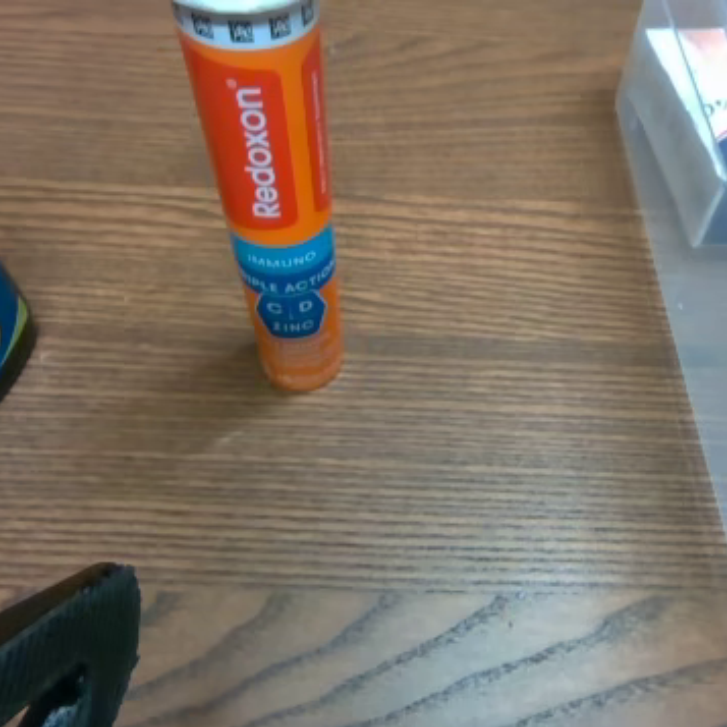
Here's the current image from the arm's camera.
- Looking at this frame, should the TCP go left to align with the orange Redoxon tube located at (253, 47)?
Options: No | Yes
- Yes
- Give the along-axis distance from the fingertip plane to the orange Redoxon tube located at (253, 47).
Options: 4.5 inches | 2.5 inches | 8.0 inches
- 2.5 inches
